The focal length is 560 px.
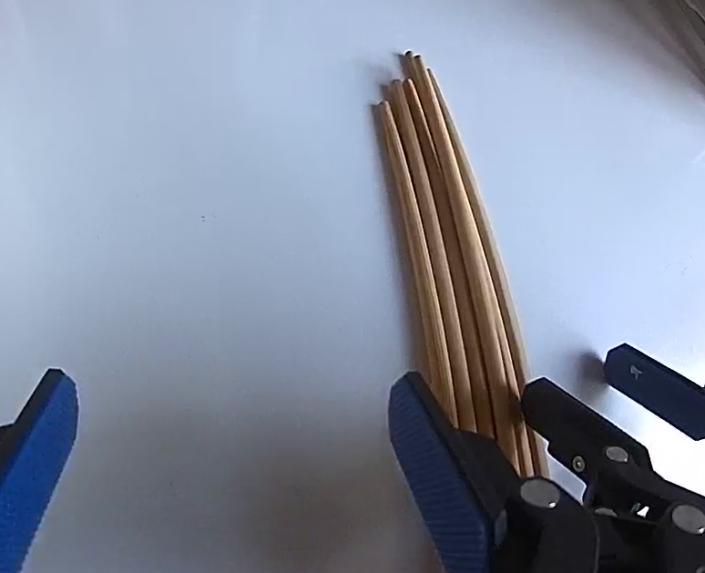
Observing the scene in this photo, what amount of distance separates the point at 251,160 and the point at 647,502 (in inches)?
6.90

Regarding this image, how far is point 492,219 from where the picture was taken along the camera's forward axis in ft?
0.737

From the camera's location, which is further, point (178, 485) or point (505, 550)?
point (178, 485)

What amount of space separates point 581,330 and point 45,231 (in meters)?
0.210

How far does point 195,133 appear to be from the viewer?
0.201m

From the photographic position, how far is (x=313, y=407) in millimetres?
178

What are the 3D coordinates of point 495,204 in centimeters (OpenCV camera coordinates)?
(6.1, -3.3, 22.8)

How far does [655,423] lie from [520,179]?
124mm

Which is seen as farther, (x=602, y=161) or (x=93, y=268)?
(x=602, y=161)

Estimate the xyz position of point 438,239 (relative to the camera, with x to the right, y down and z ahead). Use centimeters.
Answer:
(3.3, -1.7, 20.8)

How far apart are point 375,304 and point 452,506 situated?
112 mm

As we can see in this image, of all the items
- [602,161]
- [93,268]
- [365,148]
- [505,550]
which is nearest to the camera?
[505,550]

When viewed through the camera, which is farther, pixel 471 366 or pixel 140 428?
pixel 471 366

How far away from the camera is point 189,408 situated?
16.6 cm

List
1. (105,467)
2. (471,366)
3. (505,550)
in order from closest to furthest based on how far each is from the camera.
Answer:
(505,550) → (105,467) → (471,366)

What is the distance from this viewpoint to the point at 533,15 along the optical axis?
11.41 inches

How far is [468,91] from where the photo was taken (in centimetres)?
24.8

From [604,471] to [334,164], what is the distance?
146 millimetres

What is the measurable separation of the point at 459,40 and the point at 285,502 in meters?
0.226

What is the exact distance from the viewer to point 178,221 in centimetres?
18.7

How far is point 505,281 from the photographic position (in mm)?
210

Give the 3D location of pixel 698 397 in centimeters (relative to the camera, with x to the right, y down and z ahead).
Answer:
(13.2, 4.3, 17.8)

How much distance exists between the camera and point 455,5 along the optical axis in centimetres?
27.2
